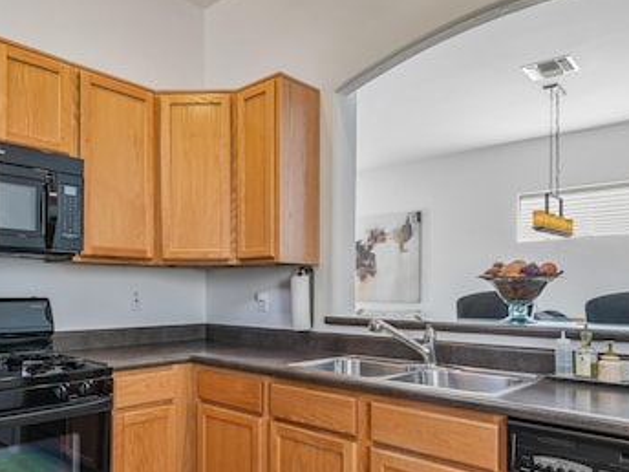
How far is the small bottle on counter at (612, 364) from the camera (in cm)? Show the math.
Edge pixels: (611, 342), (610, 383)
True size ≈ 14.1 cm
Size in pixels = √((611 − 610)² + (383 − 342)²) = 41 px
Focal length ≈ 540 px
Depth = focal length × true size / size in pixels = 540 × 14.1 / 41 = 185.7 cm
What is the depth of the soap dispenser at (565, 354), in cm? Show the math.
Edge pixels: (563, 331), (563, 376)
True size ≈ 16.7 cm
Size in pixels = 376 − 331 = 45 px
Depth = focal length × true size / size in pixels = 540 × 16.7 / 45 = 200.4 cm
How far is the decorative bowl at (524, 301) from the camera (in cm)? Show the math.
Edge pixels: (479, 276), (562, 273)
True size ≈ 37.6 cm
Size in pixels = √((562 − 479)² + (276 − 273)²) = 83 px
Depth = focal length × true size / size in pixels = 540 × 37.6 / 83 = 244.6 cm
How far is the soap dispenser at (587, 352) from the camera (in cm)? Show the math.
Edge pixels: (587, 325), (585, 378)
True size ≈ 18.8 cm
Size in pixels = √((587 − 585)² + (378 − 325)²) = 53 px
Depth = focal length × true size / size in pixels = 540 × 18.8 / 53 = 191.5 cm
